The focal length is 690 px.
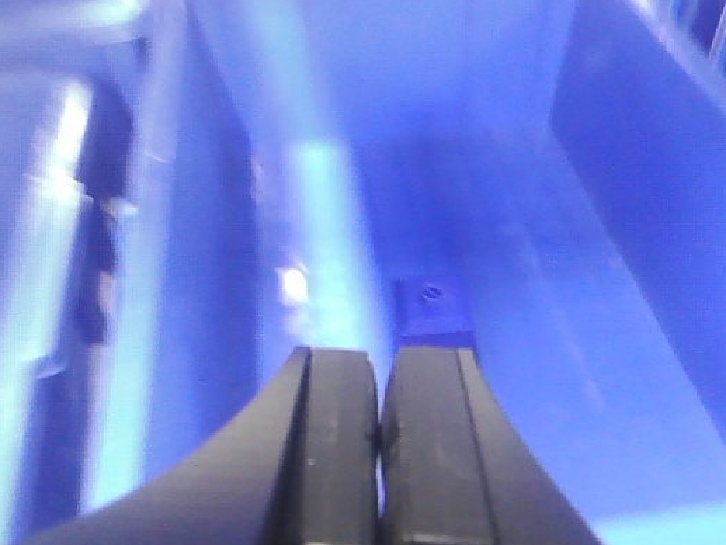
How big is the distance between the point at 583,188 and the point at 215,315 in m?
0.338

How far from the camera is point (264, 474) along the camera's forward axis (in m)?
0.080

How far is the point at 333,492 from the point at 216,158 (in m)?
0.477

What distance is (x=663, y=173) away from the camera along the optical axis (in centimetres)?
46.5

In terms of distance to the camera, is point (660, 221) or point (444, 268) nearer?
point (660, 221)

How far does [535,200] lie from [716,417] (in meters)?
0.229

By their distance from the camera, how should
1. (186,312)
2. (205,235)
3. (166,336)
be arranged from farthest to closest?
1. (205,235)
2. (186,312)
3. (166,336)

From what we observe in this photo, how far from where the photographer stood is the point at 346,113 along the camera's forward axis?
2.030 ft

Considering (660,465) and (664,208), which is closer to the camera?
(660,465)

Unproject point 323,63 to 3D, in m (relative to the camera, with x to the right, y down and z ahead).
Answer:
(-0.033, -0.176, 0.582)

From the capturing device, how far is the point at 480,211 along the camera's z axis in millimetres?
587

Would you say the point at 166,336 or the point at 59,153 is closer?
the point at 166,336

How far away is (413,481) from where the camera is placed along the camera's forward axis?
84 millimetres

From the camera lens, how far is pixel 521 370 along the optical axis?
1.546 ft

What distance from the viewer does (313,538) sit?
0.080 meters

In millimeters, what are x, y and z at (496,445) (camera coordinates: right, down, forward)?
(17, 22, 92)

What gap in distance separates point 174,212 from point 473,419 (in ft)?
1.022

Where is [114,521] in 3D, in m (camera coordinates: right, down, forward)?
(-0.023, 0.023, 0.068)

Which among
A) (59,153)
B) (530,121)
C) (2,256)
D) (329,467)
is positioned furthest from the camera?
(530,121)

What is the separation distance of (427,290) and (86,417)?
19.8 centimetres

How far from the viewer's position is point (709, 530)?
245 millimetres

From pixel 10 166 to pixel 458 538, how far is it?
1.603ft

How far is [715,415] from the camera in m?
0.434
